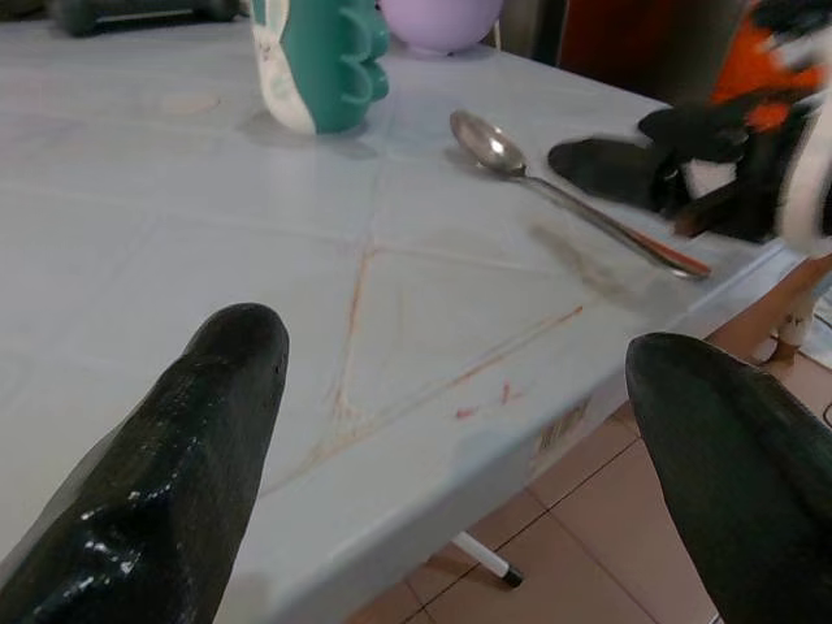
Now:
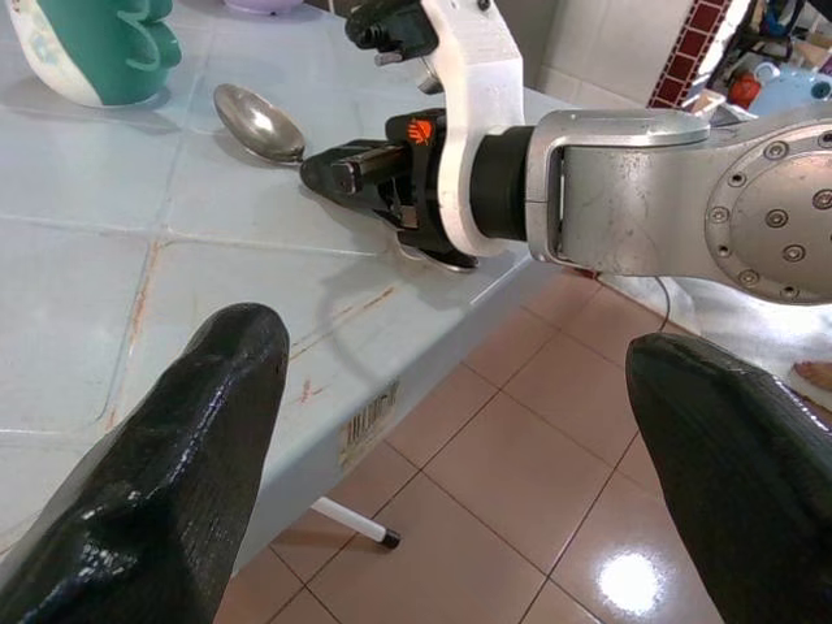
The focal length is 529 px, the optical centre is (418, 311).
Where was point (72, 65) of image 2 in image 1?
[299, 100]
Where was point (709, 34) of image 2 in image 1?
out of view
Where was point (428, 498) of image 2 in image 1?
[555, 541]
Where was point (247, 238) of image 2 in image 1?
[443, 252]
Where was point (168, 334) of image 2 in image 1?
[380, 330]
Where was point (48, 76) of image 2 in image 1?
[279, 110]
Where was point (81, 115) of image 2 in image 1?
[298, 142]
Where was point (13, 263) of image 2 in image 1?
[255, 261]
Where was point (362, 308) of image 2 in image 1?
[554, 323]
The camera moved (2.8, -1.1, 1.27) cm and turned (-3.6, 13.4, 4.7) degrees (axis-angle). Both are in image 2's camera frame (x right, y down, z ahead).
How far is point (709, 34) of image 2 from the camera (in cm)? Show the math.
In image 1: out of view, so can't triangulate
Depth ≈ 105.9 cm
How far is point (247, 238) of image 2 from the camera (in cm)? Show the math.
In image 1: (443, 252)
Lens distortion: small
Without the rotation = (443, 252) rotated by (3.6, -13.4, -4.7) degrees = (311, 220)
Shift in x = 311 − 247 = 64 px
Pixels from centre = 311 − 418 = -107 px
Depth = (focal length × move right − pixels from centre × move ahead) ÷ shift = (529 × 2.8 − (-107) × 1.27) ÷ 64 = (1481.2 − (-135.89)) ÷ 64 = 1617.09 ÷ 64 = 25.3 cm
